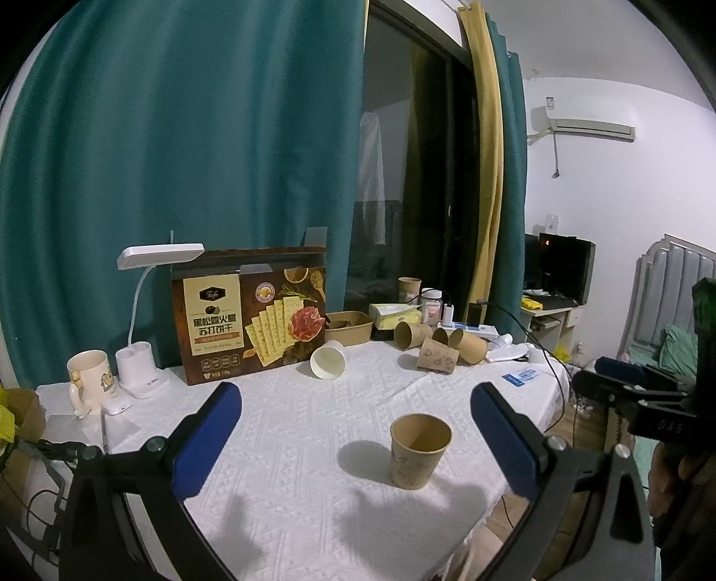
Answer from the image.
Which sits in front relative to the camera, the white desk lamp near (137, 366) or the brown tray near (349, 328)?

The white desk lamp

Need to know if the white cup near (328, 361) is further from the camera than point (179, 250). (yes/no)

Yes

Along the viewing direction, how far away is point (202, 173)? Roughly is fine. Say it as you would aloud.

Forty-seven centimetres

Which has the lower depth value, the tissue pack near (396, 314) or the big cracker box near (251, 319)?

The big cracker box

Looking at this photo, would you say point (368, 84) is nearer to the camera than the tablecloth near (291, 429)? (yes/no)

No

What's the straight distance from the tablecloth near (291, 429) over to the white cup near (328, 361)? Roughly is fine. Say it as you would aloud.

Nineteen centimetres

Which of point (509, 309) or point (394, 247) is the shorter distance from the camera?

Point (509, 309)

From where this photo was taken, how far away is point (438, 91)? Roughly is fine. Say it as you would aloud.

One hundred thirteen centimetres

